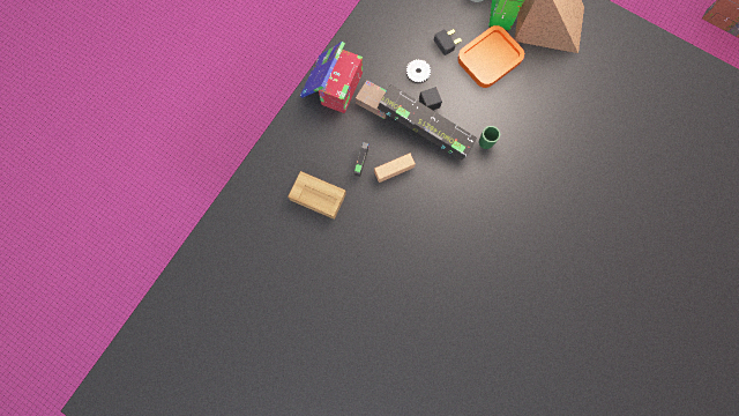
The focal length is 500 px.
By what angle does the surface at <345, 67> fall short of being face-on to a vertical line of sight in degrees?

about 0 deg

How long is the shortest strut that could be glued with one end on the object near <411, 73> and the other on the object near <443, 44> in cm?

about 4cm

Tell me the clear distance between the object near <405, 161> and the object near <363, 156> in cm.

about 2cm

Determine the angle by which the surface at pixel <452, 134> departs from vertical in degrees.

about 81 deg

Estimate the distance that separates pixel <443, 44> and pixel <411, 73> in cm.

about 8cm

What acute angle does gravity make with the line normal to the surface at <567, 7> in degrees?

about 54 deg

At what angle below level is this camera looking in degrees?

about 77 deg

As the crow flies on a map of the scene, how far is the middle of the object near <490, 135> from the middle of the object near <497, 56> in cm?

about 17cm

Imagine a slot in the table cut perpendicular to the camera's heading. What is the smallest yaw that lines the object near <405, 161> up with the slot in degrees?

about 24 deg

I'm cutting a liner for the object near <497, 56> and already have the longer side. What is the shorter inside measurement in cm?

about 7cm

